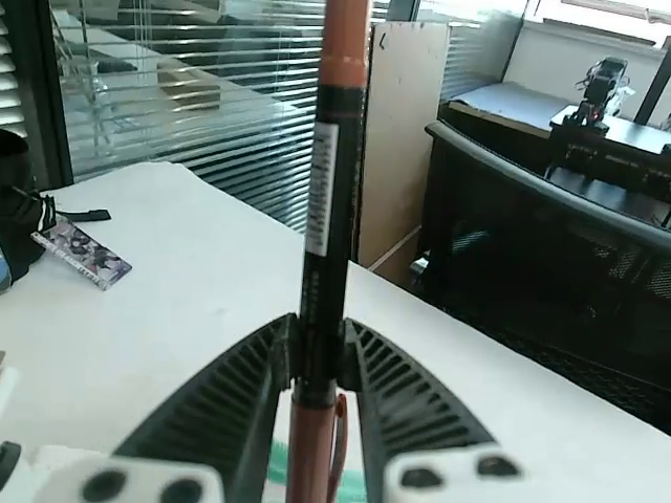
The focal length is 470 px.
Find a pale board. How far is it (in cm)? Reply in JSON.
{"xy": [404, 137], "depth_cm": 134.9}
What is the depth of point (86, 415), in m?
0.42
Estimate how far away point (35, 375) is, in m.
0.44
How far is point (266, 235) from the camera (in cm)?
68.4
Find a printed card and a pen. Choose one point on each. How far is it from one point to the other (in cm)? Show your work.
Printed card: pixel (85, 255), depth ≈ 54.9 cm
Pen: pixel (333, 157), depth ≈ 11.8 cm
Difference across the image ≈ 29.9 cm
Depth difference = 54.9 − 11.8 = 43.1 cm
Straight-line distance = √(difference across the image² + depth difference²) = √(29.9² + 43.1²) = 52.5 cm
